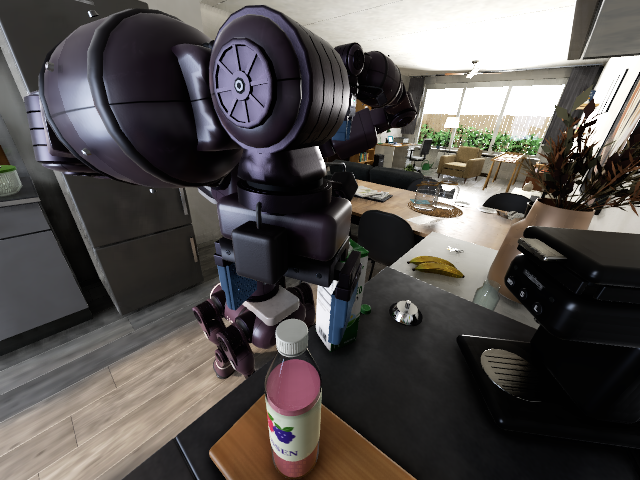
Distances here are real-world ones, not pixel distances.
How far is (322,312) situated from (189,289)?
196.6 cm

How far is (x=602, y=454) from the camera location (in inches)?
14.44

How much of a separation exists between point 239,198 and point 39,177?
96.42 inches

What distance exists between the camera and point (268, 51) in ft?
0.384

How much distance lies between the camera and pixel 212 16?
3310 millimetres

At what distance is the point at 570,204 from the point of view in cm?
73.9

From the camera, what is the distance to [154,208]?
1.673 meters

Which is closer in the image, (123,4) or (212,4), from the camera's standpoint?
(123,4)

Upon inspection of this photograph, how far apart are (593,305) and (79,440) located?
1.834 meters

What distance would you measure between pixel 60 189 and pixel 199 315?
166.0 cm

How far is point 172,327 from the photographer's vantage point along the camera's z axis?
1.717 m

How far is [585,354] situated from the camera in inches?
15.01

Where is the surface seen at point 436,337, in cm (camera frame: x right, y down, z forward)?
(26.3, 22.0, 55.5)

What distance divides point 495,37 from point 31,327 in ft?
20.911

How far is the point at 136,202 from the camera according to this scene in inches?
62.38

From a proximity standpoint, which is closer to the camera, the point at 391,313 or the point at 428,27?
the point at 391,313

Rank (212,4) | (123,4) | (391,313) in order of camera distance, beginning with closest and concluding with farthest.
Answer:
(391,313), (123,4), (212,4)

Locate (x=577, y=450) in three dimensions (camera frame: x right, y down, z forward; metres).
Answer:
(0.388, 0.317, 0.370)

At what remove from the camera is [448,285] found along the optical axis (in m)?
0.855

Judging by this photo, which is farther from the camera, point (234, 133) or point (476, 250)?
point (476, 250)

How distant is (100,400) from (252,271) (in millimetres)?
1745

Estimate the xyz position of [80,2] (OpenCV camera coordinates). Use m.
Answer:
(-1.132, -1.123, 1.162)

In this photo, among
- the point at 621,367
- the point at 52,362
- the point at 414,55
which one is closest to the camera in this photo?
the point at 621,367
